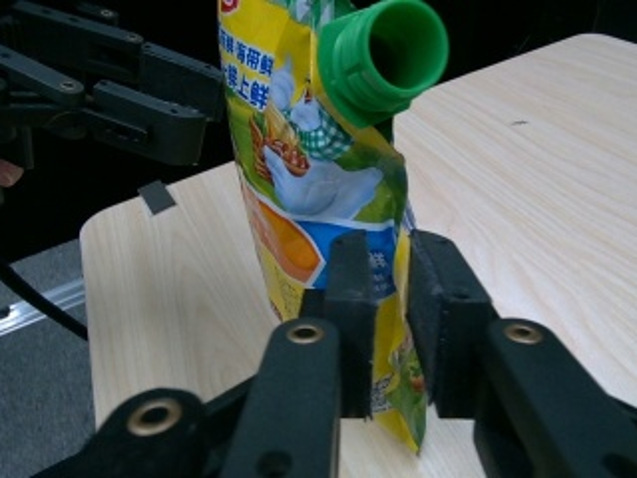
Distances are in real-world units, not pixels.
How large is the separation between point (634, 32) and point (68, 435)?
1.737m

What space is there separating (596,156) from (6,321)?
4.379 ft

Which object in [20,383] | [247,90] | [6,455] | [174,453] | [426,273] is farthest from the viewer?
[20,383]

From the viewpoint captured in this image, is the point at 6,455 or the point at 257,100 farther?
the point at 6,455

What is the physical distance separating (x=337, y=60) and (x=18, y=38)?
0.572ft

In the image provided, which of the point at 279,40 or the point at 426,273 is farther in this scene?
the point at 279,40

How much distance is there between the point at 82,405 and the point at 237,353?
897 millimetres

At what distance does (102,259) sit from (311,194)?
277 mm

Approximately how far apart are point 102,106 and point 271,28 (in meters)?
0.083

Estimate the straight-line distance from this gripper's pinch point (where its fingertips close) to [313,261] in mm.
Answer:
22

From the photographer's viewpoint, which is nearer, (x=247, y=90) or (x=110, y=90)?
(x=247, y=90)

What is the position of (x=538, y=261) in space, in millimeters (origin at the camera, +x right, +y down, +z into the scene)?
(139, 14, 264)

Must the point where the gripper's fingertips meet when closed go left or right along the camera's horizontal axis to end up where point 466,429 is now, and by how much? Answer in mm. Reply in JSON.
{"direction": "right", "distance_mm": 54}

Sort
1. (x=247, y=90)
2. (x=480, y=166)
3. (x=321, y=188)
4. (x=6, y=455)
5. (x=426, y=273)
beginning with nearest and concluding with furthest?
(x=426, y=273) → (x=321, y=188) → (x=247, y=90) → (x=480, y=166) → (x=6, y=455)

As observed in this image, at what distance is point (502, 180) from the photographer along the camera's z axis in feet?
1.068

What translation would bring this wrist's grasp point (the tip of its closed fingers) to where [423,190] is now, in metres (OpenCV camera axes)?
(0.065, -0.044, 0.221)

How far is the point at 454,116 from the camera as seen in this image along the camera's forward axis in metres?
0.403

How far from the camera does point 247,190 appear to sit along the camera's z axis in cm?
15.7

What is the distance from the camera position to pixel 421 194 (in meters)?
0.331

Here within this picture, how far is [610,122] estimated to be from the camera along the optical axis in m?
0.358

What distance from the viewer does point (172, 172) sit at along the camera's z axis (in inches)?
45.31

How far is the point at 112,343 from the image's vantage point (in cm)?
27.7

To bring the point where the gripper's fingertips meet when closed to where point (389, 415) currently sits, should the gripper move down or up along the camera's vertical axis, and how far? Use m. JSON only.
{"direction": "down", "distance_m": 0.072}

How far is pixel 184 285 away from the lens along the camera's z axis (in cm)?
30.2

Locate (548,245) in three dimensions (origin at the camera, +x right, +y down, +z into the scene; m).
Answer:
(0.150, 0.004, 0.271)

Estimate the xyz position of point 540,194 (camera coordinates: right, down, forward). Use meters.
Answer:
(0.164, -0.033, 0.308)

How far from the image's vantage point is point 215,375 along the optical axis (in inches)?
9.73
